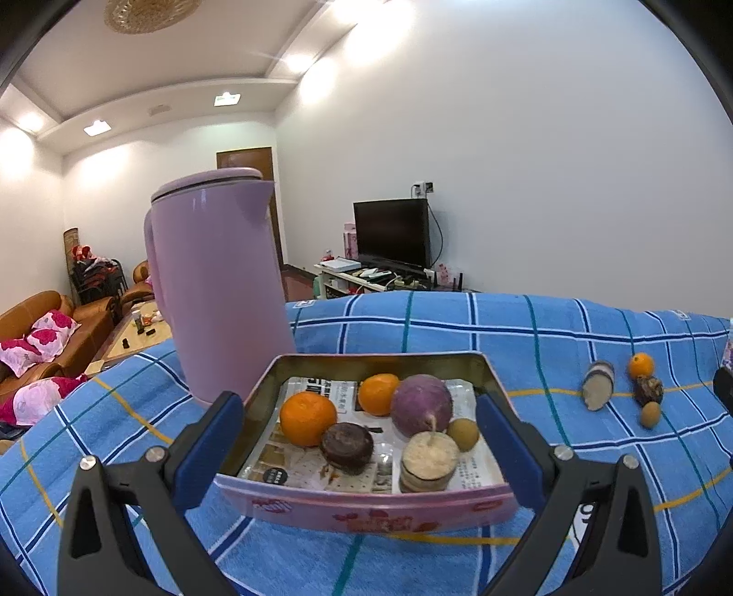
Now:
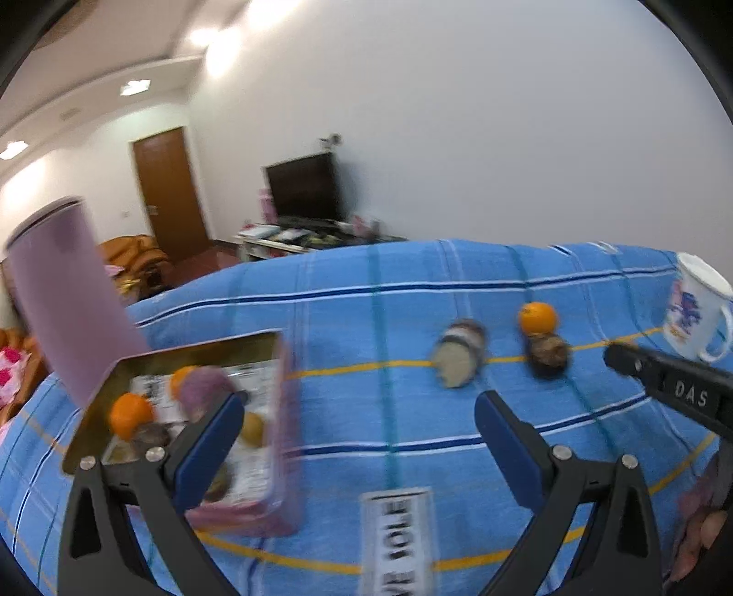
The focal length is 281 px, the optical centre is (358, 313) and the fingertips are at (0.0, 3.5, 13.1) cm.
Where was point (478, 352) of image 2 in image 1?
[613, 384]
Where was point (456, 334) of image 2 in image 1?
[602, 370]
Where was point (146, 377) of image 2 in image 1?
[308, 379]
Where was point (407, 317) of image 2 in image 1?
[558, 356]
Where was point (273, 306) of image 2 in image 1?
[451, 333]
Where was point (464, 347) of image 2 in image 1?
[608, 379]
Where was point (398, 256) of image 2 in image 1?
[547, 308]
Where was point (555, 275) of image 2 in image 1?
[649, 334]
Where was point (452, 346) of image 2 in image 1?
[598, 378]
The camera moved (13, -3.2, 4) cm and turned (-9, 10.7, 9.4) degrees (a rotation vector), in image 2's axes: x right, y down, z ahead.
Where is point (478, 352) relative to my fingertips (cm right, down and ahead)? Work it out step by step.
In image 1: (613, 384)
Lens distortion: too large to triangulate
Estimated depth: about 19.5 cm
Right of the camera: about 8.9 cm
Down from the camera: about 2.9 cm
Offset = (right, down, depth) - fingertips = (8.9, 2.9, 19.5) - (0.0, 3.5, 13.1) = (8.9, -0.6, 6.4) cm
Would the fingertips close on that exact spot? no
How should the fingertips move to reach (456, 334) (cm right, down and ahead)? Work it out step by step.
In image 1: (602, 370)
Lens distortion: too large to triangulate
Estimated depth: about 20.4 cm
Right of the camera: about 7.5 cm
Down from the camera: about 1.6 cm
Offset = (right, down, depth) - fingertips = (7.5, 1.6, 20.4) - (0.0, 3.5, 13.1) = (7.5, -1.9, 7.3) cm
Would the fingertips close on that exact spot? no
